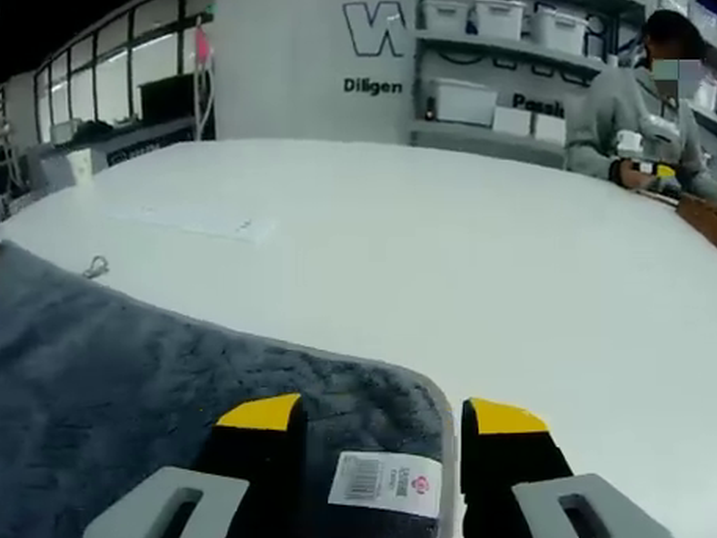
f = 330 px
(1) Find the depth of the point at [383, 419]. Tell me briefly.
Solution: Approximately 16.0 cm.
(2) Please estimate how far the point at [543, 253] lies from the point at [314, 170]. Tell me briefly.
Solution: 43.9 cm or so.
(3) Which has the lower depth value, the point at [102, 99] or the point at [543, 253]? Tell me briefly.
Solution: The point at [543, 253], I think.
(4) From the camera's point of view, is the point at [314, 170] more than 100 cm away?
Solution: no
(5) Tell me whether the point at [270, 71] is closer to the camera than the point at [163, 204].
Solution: no
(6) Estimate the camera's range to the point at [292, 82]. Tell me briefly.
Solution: 231.5 cm or so.
